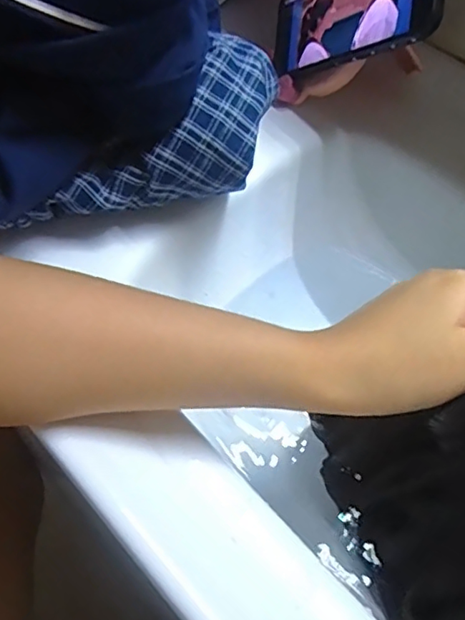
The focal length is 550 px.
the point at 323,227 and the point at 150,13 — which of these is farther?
the point at 323,227

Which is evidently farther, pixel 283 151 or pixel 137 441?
pixel 283 151

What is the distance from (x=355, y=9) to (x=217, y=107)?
0.151 meters

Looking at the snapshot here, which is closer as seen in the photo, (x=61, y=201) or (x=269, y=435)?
(x=61, y=201)

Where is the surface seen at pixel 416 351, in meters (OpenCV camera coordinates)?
(0.082, 0.018, 0.251)

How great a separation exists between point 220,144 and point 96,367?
0.155 m

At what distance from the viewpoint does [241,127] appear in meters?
0.322

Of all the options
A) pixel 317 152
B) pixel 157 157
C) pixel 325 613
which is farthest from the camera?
pixel 317 152

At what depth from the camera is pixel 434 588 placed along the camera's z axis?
0.314 meters

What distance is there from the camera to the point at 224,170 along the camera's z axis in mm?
333

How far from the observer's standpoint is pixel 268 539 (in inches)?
10.40

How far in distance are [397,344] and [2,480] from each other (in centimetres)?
57.3

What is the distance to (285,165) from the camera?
16.87 inches

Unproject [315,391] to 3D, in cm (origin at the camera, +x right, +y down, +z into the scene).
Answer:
(3.8, 3.7, 25.6)

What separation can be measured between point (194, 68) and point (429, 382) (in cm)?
20.5

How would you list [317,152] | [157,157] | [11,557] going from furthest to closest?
[11,557] → [317,152] → [157,157]

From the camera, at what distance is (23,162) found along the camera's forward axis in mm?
291

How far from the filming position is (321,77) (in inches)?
16.64

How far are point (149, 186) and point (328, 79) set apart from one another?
0.613 feet

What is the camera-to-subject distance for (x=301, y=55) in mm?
421

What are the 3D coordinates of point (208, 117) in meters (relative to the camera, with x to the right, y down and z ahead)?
(-0.014, -0.113, 0.316)

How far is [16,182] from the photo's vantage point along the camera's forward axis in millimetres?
285

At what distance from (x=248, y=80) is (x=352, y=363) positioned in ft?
0.611
